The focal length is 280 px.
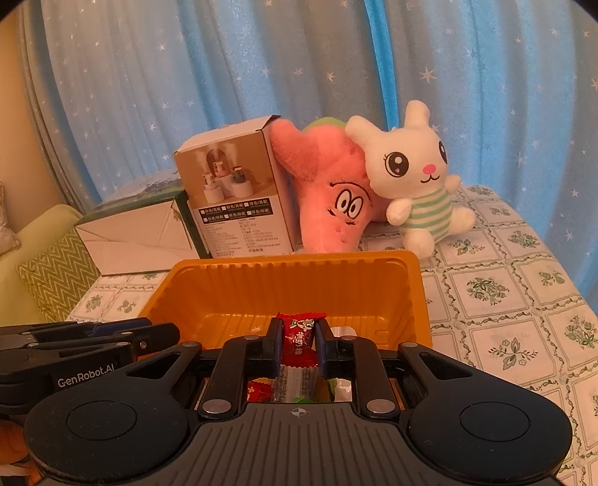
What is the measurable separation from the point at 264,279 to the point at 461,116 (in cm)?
45.0

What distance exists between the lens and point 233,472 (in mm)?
37

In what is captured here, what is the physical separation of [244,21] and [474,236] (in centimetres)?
61.9

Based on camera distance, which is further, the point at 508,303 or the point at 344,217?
the point at 344,217

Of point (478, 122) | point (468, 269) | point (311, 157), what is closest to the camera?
point (468, 269)

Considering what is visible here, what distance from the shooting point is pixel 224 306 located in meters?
0.33

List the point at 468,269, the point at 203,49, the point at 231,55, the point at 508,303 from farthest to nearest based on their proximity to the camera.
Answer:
1. the point at 203,49
2. the point at 231,55
3. the point at 468,269
4. the point at 508,303

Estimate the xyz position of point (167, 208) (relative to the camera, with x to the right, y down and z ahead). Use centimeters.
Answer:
(-18.8, -7.2, 36.6)

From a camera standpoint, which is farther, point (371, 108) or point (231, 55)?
point (231, 55)

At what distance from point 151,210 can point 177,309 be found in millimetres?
171

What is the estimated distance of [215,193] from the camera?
1.209 ft

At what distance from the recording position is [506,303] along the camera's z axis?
244mm

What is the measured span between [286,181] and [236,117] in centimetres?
38.8

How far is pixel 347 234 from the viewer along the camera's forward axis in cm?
33.8

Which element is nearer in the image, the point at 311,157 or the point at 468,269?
the point at 468,269

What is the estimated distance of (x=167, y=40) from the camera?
50.1 centimetres

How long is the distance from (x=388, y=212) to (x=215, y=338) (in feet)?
0.82

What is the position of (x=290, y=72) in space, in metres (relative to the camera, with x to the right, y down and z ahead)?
(-0.016, -0.395, 0.501)

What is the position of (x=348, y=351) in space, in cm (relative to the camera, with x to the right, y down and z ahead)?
(1.8, 3.4, 9.7)

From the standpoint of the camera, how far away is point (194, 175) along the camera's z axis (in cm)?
35.5

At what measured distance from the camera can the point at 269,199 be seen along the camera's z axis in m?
0.36

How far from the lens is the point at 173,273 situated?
0.31 metres

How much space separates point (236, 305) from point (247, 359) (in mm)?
242
